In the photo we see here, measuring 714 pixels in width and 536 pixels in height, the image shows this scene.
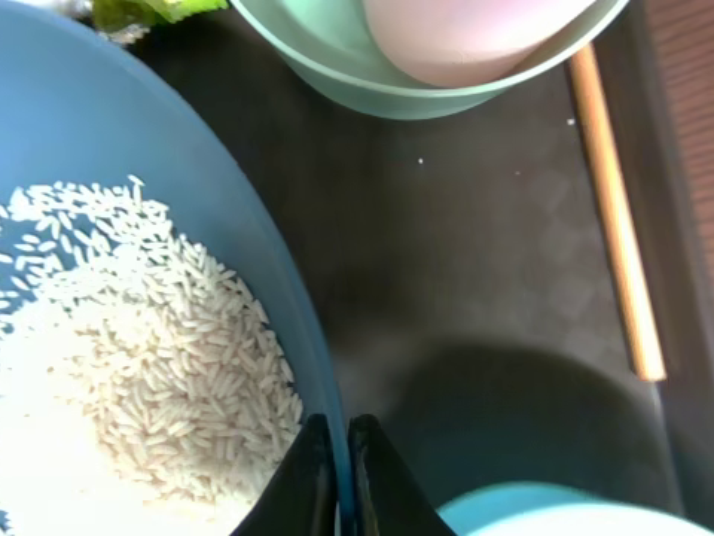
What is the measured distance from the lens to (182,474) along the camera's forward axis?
130 mm

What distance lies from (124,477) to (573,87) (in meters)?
0.182

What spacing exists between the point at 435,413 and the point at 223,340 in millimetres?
71

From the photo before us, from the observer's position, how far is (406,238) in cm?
16.0

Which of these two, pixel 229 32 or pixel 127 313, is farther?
pixel 229 32

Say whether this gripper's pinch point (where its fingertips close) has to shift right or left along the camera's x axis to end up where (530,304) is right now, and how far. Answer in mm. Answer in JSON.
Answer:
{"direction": "right", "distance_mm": 61}

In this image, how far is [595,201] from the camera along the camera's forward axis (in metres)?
0.161

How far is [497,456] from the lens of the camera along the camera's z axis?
155mm

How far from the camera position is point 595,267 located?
0.523ft

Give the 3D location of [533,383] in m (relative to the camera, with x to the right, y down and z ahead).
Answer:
(0.056, 0.037, 0.156)

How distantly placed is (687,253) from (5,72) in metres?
0.202

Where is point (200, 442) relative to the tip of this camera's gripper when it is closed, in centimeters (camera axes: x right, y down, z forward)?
(-3.8, 1.4, 3.4)

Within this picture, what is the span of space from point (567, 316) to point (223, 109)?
13.3 cm

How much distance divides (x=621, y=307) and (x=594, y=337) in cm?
1.3

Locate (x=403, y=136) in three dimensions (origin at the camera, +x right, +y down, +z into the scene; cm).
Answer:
(1.5, -4.4, 16.2)

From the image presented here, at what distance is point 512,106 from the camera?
16.3cm

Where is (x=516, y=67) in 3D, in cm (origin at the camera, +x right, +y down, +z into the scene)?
(4.2, -5.3, 12.9)

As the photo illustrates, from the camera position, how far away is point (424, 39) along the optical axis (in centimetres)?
12.4

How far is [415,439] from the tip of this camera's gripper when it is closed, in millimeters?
68

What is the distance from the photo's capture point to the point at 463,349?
6.18 inches

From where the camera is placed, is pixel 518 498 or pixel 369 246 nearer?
pixel 518 498

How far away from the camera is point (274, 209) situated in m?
0.160

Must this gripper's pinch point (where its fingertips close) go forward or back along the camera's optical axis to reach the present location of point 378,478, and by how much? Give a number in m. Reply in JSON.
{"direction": "back", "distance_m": 0.030}

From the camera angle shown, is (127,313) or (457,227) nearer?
(127,313)

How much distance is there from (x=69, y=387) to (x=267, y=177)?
0.289 feet
